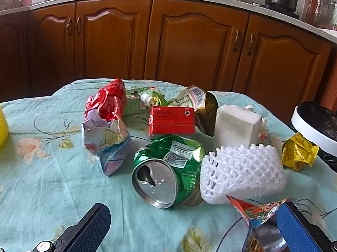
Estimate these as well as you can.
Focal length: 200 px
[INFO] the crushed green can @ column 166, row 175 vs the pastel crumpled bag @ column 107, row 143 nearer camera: crushed green can
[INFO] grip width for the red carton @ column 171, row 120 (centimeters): 3.0
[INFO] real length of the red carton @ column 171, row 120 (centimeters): 5.1
